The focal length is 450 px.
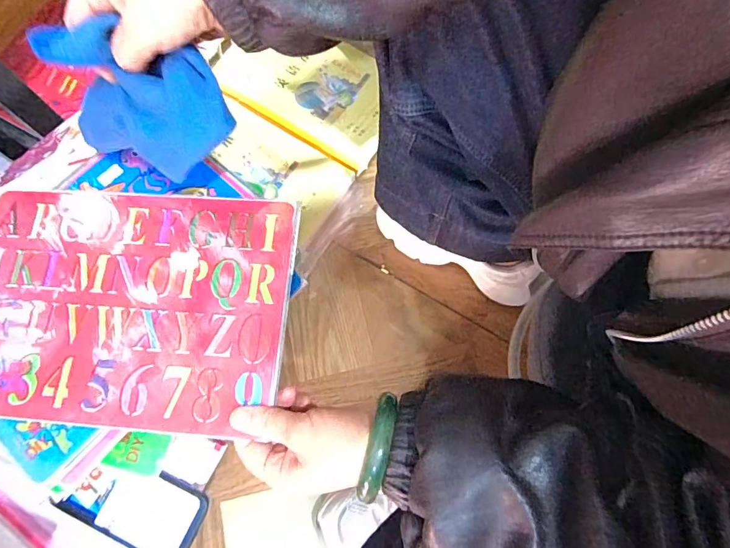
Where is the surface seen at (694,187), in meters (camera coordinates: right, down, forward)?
(0.125, -0.033, 0.171)

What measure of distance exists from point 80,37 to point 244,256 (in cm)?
17.9

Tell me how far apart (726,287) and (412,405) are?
7.25 inches

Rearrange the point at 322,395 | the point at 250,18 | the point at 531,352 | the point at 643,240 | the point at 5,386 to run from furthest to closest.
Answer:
the point at 322,395 → the point at 531,352 → the point at 5,386 → the point at 250,18 → the point at 643,240

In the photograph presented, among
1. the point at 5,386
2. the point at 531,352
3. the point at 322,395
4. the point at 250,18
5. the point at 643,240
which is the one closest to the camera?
the point at 643,240

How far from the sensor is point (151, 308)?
0.357 m

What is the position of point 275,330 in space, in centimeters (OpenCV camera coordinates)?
(-7.0, 4.4, 35.0)

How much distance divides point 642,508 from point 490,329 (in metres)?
0.444

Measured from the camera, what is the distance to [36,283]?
36.7cm

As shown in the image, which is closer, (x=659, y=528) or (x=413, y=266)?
(x=659, y=528)

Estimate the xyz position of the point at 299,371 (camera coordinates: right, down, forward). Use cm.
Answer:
(-9.5, 14.1, 65.0)

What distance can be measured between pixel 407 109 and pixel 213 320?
235 millimetres

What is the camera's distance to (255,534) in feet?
1.959

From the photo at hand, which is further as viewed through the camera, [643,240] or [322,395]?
[322,395]

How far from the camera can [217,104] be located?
320mm

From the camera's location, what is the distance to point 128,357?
13.63 inches

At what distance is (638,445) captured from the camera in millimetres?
242

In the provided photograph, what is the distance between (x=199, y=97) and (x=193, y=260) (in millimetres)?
125

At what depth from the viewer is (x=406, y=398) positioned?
12.32 inches

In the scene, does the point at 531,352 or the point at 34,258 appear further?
the point at 531,352

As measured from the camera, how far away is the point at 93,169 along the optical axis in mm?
405

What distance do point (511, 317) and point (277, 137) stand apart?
0.428 meters

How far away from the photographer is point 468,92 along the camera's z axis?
351mm
